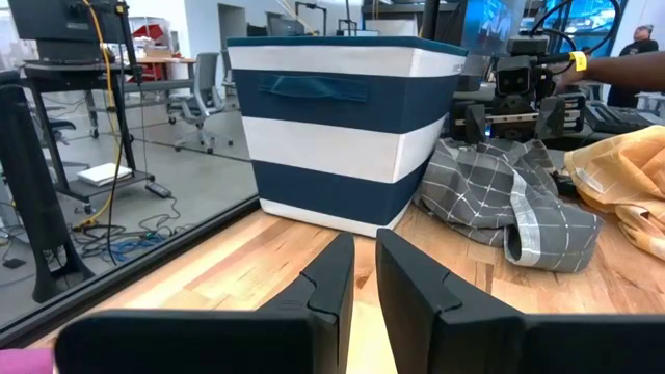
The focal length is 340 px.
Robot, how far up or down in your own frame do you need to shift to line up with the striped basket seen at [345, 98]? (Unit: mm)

Around 22 millimetres up, I think.

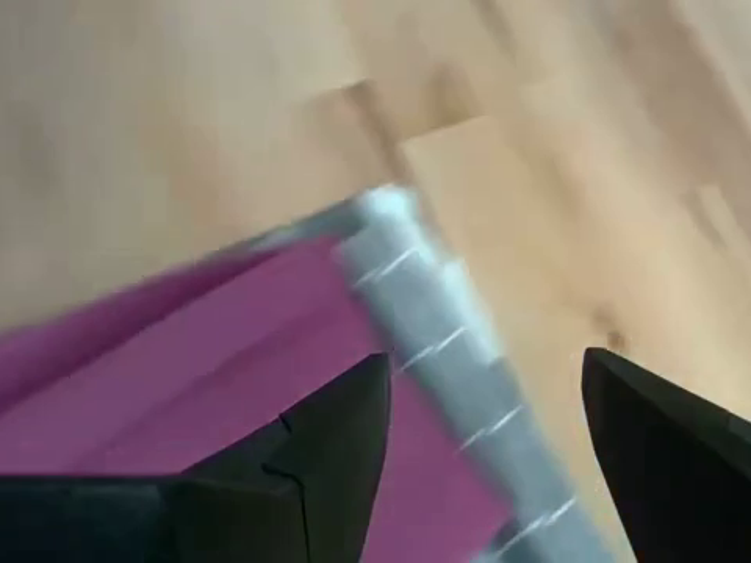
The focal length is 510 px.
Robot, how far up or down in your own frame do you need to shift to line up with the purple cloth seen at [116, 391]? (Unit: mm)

Around 29 millimetres down, I think.

